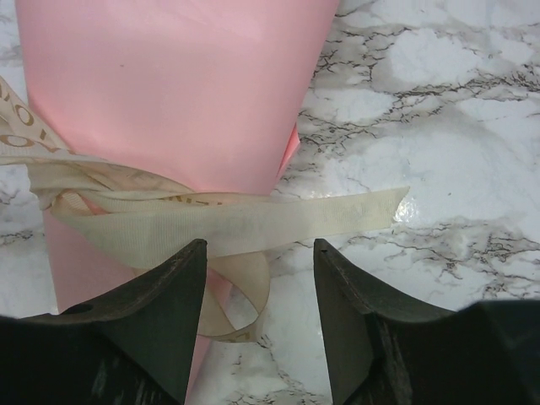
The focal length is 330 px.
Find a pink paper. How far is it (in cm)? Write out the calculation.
Location: (182, 90)
Edge pixels: (29, 97), (303, 97)
Apparent size = 303 - 29 = 274 px
Actual size ≈ 12.9 cm
Distance from the camera = focal length × actual size / apparent size = 330 × 12.9 / 274 = 15.5 cm
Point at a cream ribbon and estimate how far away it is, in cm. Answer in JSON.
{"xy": [150, 215], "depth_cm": 14.2}
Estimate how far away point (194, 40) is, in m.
0.148
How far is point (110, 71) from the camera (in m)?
0.142
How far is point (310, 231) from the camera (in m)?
0.221
